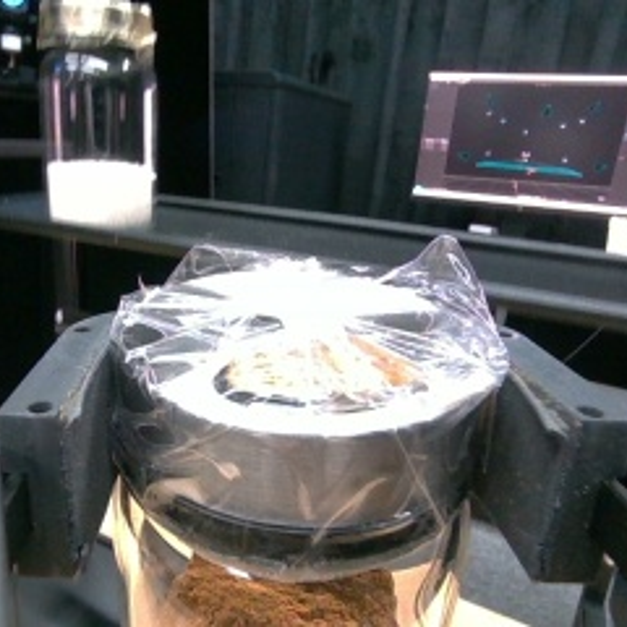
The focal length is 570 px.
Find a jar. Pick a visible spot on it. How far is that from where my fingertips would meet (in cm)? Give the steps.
Where the fingertips would meet: pixel (282, 346), depth ≈ 11.2 cm
Jar: pixel (97, 77), depth ≈ 25.9 cm
Forward = object depth − fingertip depth = 25.9 − 11.2 = 14.7 cm
Right of the fingertips ≈ -7.3 cm
Down from the fingertips ≈ -11.5 cm
Straight-line distance = √(forward² + right² + down²) = √(14.7² + (-7.3)² + (-11.5)²) = 20.0 cm
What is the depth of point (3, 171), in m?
1.40
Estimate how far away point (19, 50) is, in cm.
129.6
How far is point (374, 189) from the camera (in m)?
2.08
